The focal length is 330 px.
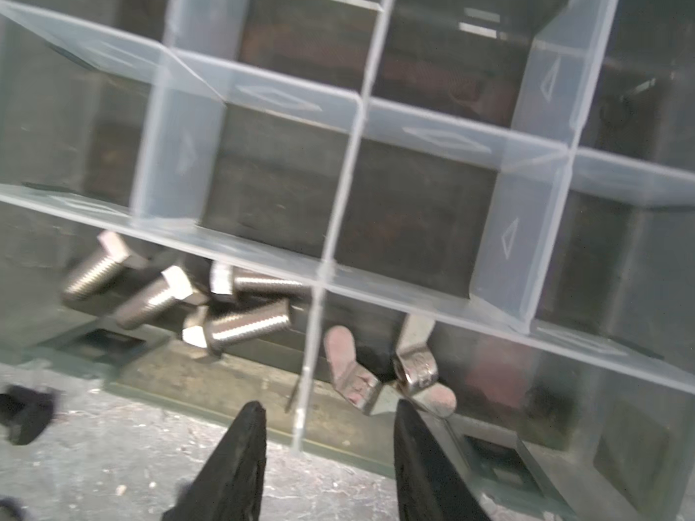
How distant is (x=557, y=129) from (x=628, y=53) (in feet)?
0.258

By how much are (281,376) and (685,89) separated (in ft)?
0.784

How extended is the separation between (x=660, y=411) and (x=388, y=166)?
0.489ft

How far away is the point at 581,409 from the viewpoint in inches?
7.14

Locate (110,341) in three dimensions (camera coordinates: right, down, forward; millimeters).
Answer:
(-114, 36, 157)

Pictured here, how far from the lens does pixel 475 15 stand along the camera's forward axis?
0.157 meters

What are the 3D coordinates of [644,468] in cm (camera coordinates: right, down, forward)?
(12.0, 7.9, 14.8)

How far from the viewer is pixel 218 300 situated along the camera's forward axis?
159 millimetres

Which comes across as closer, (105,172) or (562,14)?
(562,14)

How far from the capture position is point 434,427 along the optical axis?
0.567 feet

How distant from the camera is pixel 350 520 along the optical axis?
0.192 m

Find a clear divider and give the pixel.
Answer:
(345,168)

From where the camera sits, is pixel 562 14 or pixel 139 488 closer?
pixel 562 14

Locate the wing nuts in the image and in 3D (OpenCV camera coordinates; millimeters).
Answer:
(359, 384), at (5, 55, 164)

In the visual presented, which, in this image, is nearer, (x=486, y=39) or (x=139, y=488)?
(x=486, y=39)

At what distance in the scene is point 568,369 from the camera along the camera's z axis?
18.1 cm

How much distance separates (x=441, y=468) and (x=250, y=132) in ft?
0.515

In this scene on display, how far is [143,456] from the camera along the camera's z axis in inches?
7.44

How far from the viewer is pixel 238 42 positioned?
162mm
